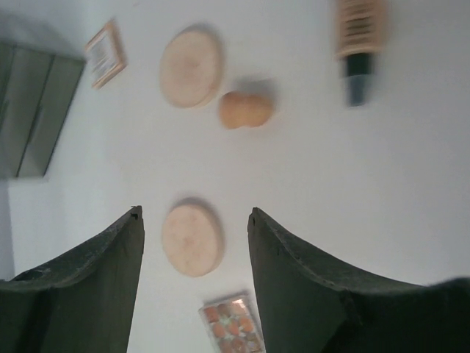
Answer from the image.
[request] If a lamp at the camera lit two equally pale objects, which would get more light, the tan bottle located at (362, 14) or the square peach-framed palette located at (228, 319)?
[reply] the tan bottle
[request] If I exchange the positions of the round peach powder disc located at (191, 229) and the tan bottle located at (362, 14), which way does the tan bottle located at (362, 14) travel in this photo, right or left?
[reply] left
[request] Measuring each object's horizontal distance from the right edge of the image, which is farther, the round peach powder disc or the tan bottle located at (362, 14)?
[reply] the round peach powder disc
[request] Pulled directly away from the camera, would the tan bottle located at (362, 14) lead the way ahead of the square peach-framed palette?
[reply] no
